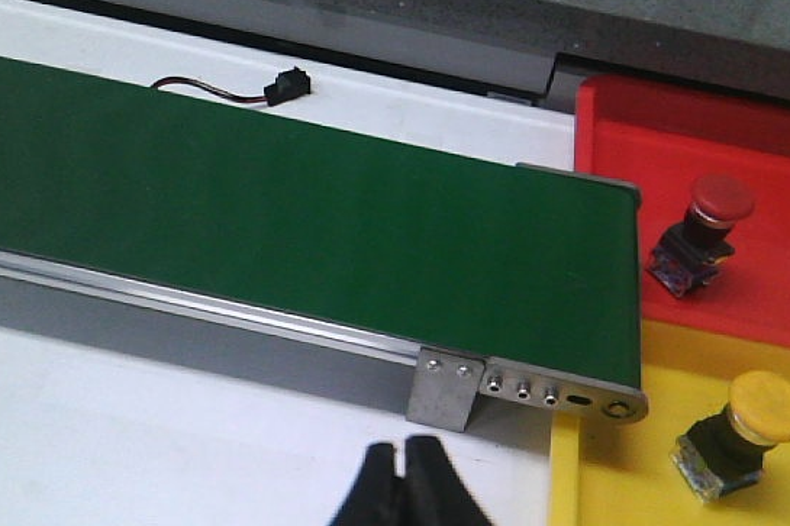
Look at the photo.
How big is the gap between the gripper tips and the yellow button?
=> 0.280 metres
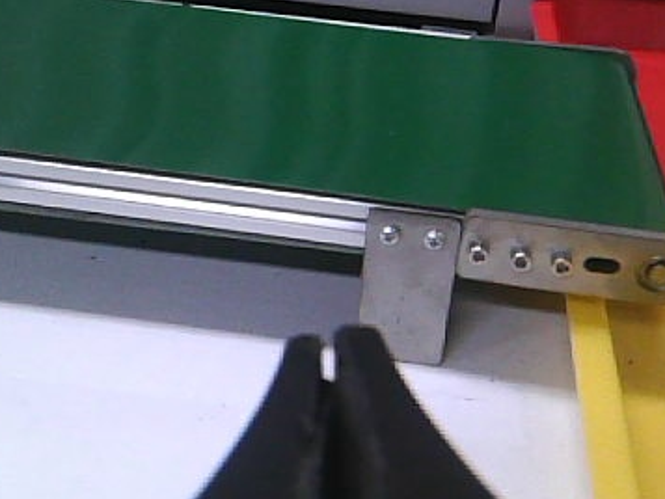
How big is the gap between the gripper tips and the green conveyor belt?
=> 0.284 metres
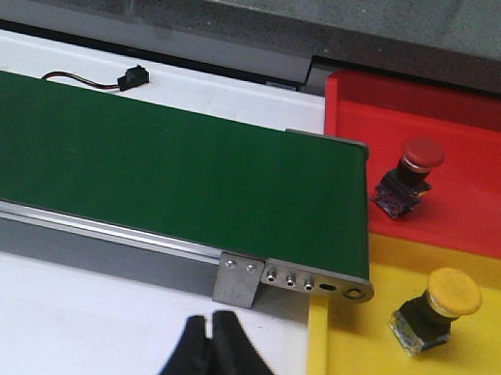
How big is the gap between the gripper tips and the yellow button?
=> 0.277 metres
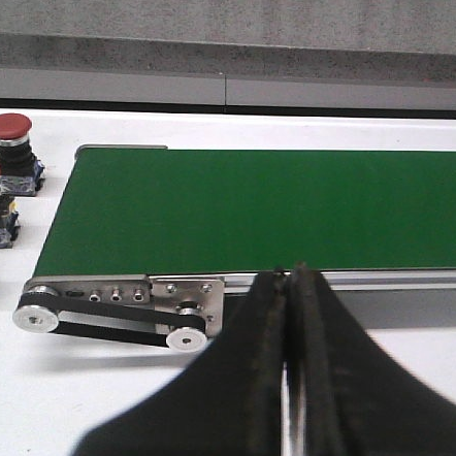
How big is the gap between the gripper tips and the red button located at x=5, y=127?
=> 0.438 metres
